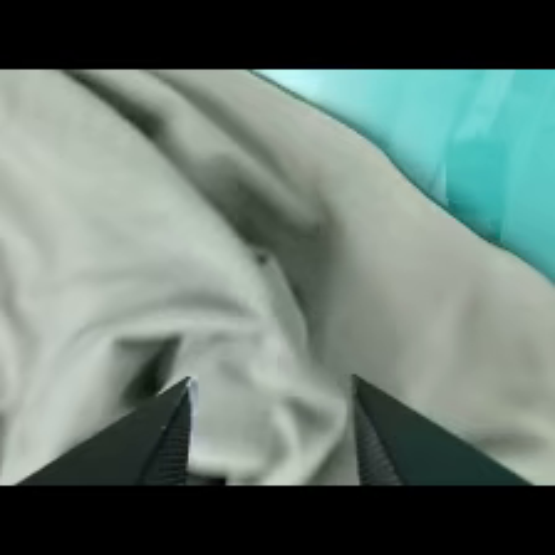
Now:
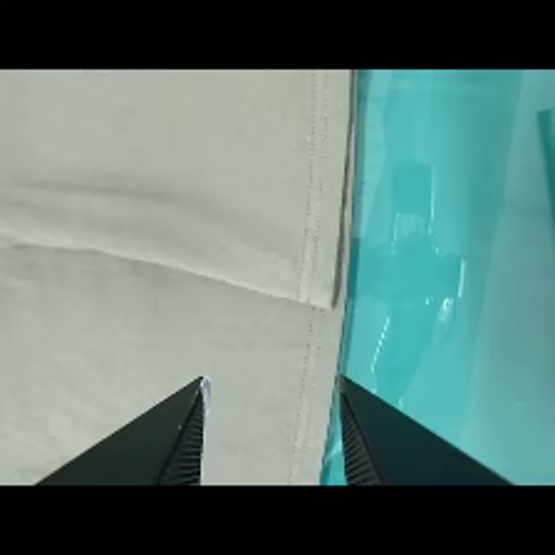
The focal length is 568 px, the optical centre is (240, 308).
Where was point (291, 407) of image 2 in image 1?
out of view
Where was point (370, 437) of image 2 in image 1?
on the gripper
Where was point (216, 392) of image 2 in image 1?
out of view
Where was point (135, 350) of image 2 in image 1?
out of view
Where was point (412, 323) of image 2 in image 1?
out of view
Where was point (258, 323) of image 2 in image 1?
out of view
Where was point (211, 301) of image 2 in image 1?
out of view
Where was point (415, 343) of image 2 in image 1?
out of view
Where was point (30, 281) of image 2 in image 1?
hidden
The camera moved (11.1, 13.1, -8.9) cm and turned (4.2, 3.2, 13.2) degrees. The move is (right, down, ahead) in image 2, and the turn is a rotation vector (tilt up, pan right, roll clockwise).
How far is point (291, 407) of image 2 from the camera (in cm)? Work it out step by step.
In image 1: out of view, so can't triangulate
Depth ≈ 35.2 cm
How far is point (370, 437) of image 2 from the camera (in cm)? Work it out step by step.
In image 1: it moves with the camera, so can't triangulate
Depth ≈ 14.5 cm
